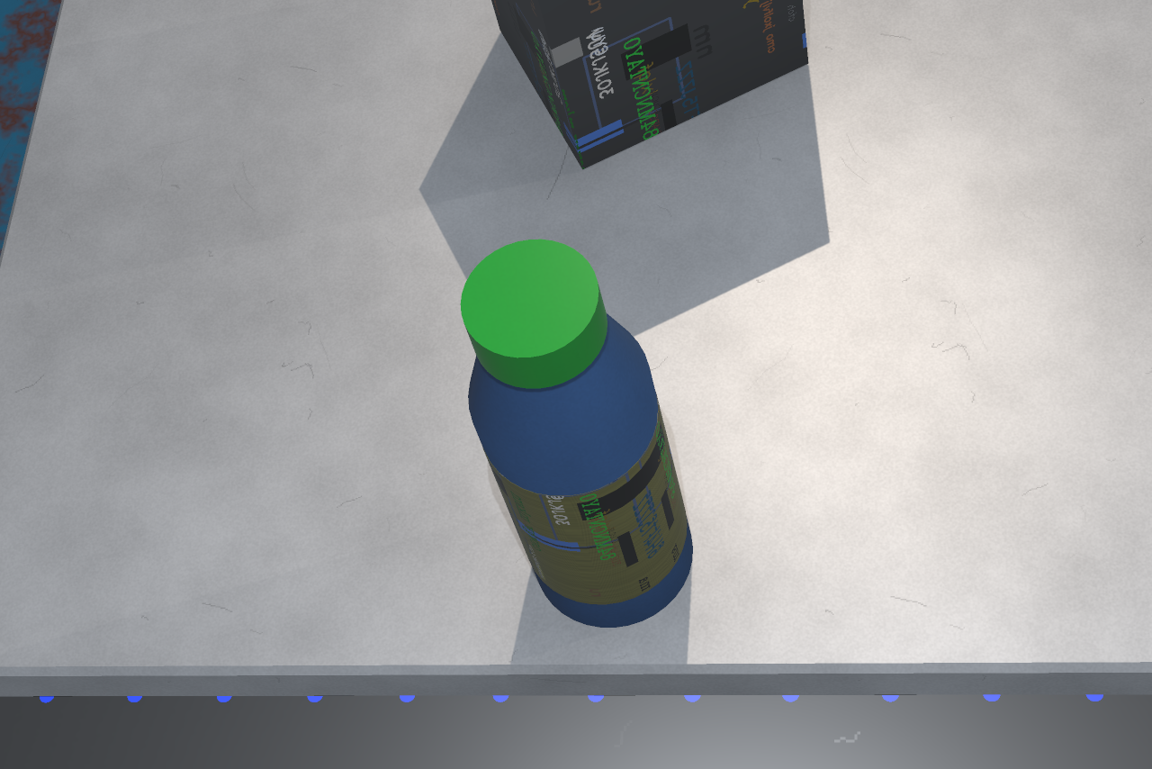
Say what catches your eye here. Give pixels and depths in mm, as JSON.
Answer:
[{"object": "bottle", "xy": [574, 436], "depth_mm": 454}]

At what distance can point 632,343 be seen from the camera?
46.5 centimetres

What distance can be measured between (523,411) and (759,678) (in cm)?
11.9

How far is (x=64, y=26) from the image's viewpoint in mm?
675

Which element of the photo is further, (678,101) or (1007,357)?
(678,101)

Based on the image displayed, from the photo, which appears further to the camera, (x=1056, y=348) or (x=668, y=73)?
(x=668, y=73)

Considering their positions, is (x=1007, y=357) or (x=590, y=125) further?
(x=590, y=125)

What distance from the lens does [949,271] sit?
574mm

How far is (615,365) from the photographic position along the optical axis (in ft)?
1.485

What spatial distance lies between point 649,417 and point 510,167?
0.169 m

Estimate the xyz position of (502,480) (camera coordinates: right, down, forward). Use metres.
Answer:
(-0.017, 0.022, 0.479)

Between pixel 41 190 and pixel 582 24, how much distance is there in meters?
0.191

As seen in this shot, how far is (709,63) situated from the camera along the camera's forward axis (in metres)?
0.597

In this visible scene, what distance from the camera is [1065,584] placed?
0.521 metres

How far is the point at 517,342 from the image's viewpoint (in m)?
0.432

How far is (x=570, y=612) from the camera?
1.753 ft

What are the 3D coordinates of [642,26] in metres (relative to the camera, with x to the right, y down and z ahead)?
(0.018, -0.100, 0.572)
